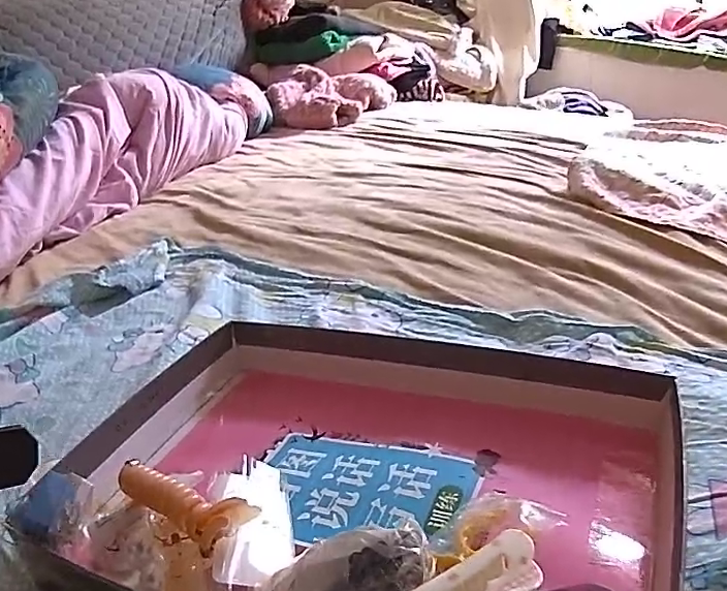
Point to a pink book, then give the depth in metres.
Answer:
(422, 417), 0.376 metres

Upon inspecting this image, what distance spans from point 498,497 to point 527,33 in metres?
2.480

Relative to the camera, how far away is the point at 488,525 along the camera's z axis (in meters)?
0.263

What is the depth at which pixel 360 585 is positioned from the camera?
8.49 inches

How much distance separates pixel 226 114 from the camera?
131.5 cm

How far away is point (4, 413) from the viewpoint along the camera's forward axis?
1.455 ft

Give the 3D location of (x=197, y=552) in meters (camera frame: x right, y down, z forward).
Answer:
(-0.074, 0.108, 0.252)

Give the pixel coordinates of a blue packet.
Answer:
(51, 510)

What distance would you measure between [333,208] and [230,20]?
155.4cm

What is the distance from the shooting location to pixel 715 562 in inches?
9.34

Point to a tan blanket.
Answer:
[474,226]

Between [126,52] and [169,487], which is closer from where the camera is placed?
[169,487]

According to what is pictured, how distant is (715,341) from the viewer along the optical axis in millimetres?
448

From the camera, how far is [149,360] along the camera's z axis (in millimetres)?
488

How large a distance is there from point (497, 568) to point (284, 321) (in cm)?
35.3

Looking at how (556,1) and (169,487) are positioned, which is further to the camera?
(556,1)

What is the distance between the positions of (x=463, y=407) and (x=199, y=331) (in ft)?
0.802

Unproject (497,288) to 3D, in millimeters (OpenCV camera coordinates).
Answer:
(120, -8, 566)

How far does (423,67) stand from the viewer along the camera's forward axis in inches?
85.20

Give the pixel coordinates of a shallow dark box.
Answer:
(670,495)

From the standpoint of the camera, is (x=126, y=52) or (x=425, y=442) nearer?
(x=425, y=442)
